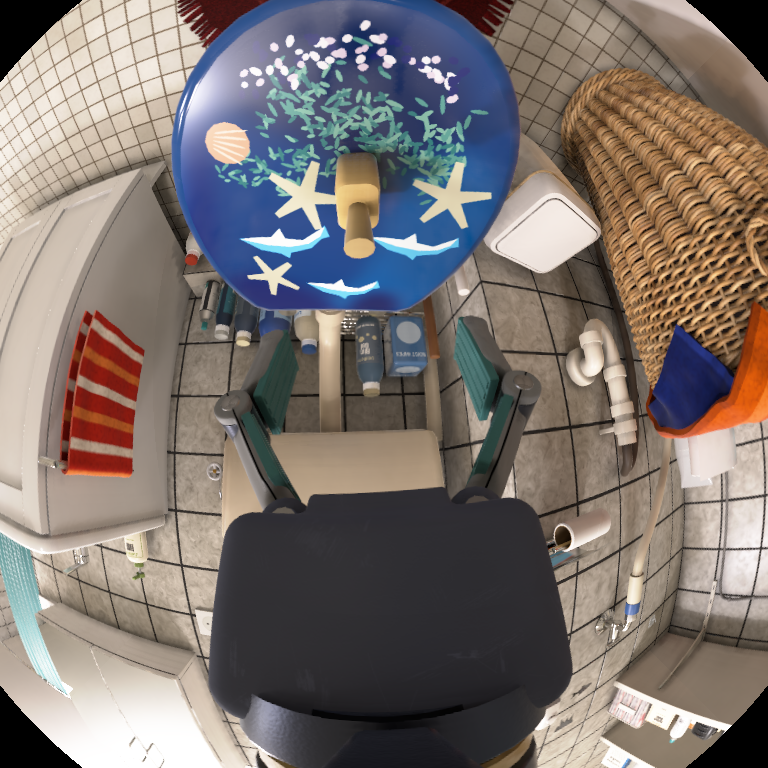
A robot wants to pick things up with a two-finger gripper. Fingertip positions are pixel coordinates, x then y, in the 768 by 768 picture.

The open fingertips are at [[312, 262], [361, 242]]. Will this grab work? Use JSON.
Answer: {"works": false, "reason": "finger_hits_object"}

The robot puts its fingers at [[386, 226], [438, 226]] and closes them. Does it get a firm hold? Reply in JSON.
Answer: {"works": false, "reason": "misses"}

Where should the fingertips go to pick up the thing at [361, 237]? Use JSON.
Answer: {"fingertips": [[331, 220], [387, 217]]}

